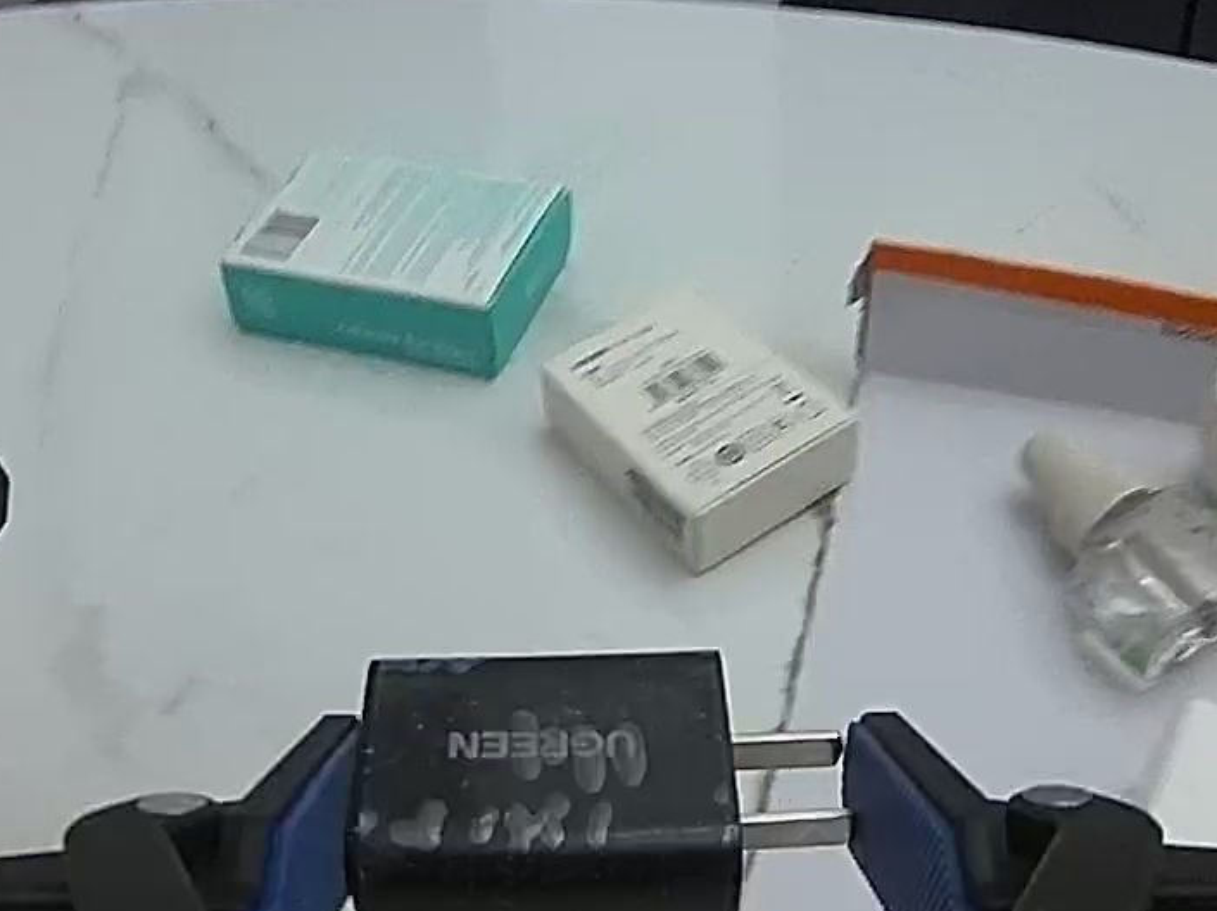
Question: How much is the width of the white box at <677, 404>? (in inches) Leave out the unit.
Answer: 3.1

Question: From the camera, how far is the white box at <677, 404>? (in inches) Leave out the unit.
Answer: 14.0

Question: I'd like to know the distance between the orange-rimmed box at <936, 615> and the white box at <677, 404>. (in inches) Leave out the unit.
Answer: 3.6

